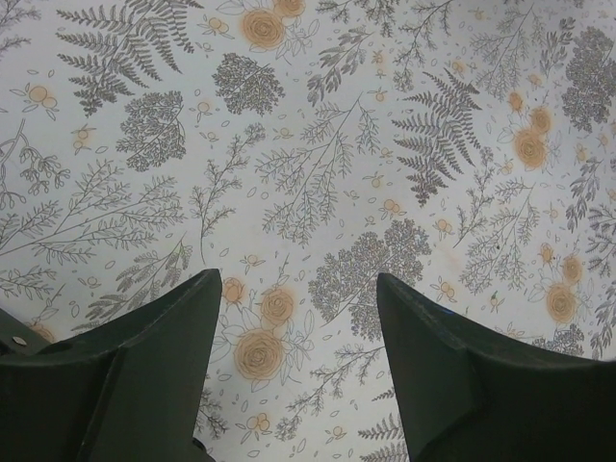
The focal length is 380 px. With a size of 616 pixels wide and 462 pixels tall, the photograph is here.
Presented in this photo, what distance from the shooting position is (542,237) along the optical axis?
404mm

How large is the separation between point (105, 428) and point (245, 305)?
24.1 cm

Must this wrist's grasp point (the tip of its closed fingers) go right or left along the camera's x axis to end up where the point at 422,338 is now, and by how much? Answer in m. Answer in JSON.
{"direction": "right", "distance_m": 0.032}

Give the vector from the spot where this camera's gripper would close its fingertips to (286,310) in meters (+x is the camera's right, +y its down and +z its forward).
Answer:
(-0.010, 0.045, 0.164)

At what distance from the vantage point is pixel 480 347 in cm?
7.5

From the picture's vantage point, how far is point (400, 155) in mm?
368

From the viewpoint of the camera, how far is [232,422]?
289 millimetres

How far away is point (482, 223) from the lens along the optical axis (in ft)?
1.259

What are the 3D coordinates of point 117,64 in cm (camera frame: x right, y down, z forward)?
(-14.8, -13.8, 30.3)

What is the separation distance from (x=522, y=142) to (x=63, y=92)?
0.449 m

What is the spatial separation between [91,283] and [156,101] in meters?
0.153

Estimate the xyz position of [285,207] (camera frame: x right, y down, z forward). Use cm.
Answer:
(-1.3, -2.3, 32.6)

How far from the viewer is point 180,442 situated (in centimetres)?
10.4

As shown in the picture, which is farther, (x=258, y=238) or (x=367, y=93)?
(x=367, y=93)

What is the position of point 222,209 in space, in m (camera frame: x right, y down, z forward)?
(-0.064, -0.021, 0.311)

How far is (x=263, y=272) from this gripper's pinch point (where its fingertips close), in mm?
166

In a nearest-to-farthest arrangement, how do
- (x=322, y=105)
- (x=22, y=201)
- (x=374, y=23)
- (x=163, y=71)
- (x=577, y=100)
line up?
1. (x=22, y=201)
2. (x=163, y=71)
3. (x=322, y=105)
4. (x=374, y=23)
5. (x=577, y=100)

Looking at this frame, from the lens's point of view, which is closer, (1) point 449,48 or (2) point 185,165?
(2) point 185,165

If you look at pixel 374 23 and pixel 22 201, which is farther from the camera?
pixel 374 23

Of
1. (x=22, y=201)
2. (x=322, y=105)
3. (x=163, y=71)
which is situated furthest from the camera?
(x=322, y=105)

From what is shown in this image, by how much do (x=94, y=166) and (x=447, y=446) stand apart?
29.7 centimetres

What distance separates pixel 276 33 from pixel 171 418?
0.344m

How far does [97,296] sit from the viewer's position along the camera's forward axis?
0.903 ft

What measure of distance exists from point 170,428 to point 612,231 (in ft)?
1.730

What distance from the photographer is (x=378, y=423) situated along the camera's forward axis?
32.2cm

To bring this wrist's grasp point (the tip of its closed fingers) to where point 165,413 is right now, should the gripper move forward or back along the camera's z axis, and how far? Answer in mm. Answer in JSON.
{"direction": "back", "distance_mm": 57}

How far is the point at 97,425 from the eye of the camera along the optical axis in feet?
0.205
